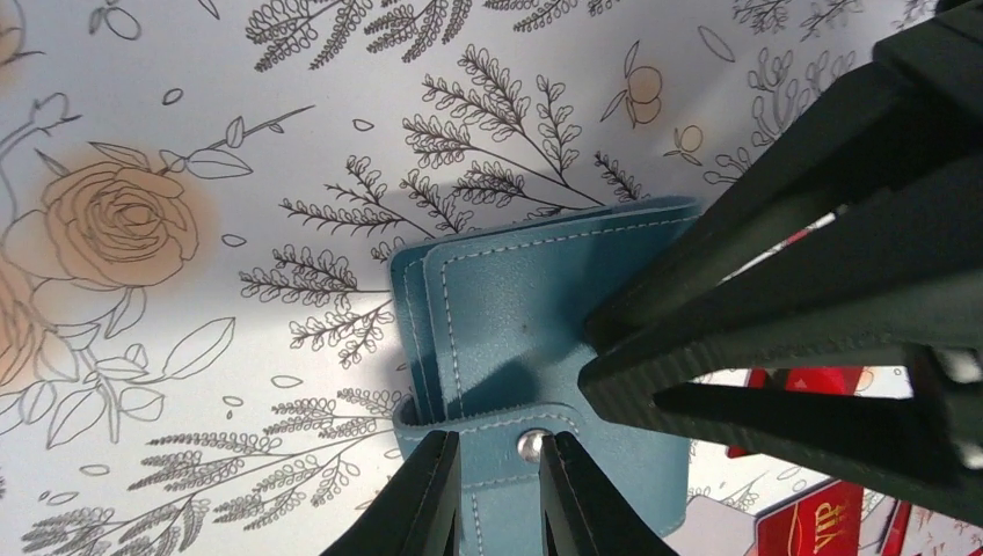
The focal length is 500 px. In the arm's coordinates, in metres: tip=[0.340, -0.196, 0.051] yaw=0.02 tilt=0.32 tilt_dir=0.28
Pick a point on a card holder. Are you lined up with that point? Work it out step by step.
Card holder: pixel (500, 289)
Where the gripper would land: (469, 387)
Gap right in the image: about 0.008 m
Gap up in the image: about 0.024 m
Image right, in the arm's axes = (cos(yaw), sin(yaw)) = (cos(0.02), sin(0.02)) = (1.000, 0.020)
Image up, in the arm's axes = (-sin(yaw), cos(yaw)) = (-0.020, 1.000)
Move = gap right * image right + gap up * image up = 0.008 * (1.000, 0.020) + 0.024 * (-0.020, 1.000) = (0.008, 0.024) m
Goal = tip + move = (0.340, -0.196) + (0.008, 0.024) = (0.348, -0.172) m
Length of the move = sqrt(0.008^2 + 0.024^2) = 0.025 m
Lined up (within 0.02 m)? 0.025 >= 0.02, so no
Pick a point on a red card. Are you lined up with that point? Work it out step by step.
Red card: pixel (810, 527)
Where the gripper would land: (469, 387)
Gap right in the image: about 0.149 m
Gap up in the image: about -0.110 m
Image right, in the arm's axes = (cos(yaw), sin(yaw)) = (cos(0.02), sin(0.02)) = (1.000, 0.020)
Image up, in the arm's axes = (-sin(yaw), cos(yaw)) = (-0.020, 1.000)
Move = gap right * image right + gap up * image up = 0.149 * (1.000, 0.020) + (-0.110) * (-0.020, 1.000) = (0.151, -0.107) m
Goal = tip + move = (0.340, -0.196) + (0.151, -0.107) = (0.491, -0.303) m
Length of the move = sqrt(0.151^2 + (-0.107)^2) = 0.185 m
Lined up (within 0.02 m)? 0.185 >= 0.02, so no
